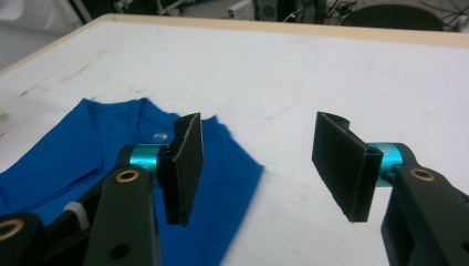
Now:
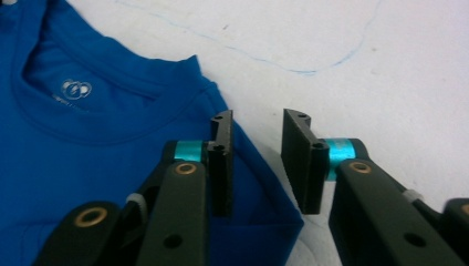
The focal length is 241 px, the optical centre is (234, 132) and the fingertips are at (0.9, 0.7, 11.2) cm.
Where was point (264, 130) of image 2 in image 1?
[257, 150]
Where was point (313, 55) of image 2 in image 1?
[269, 110]
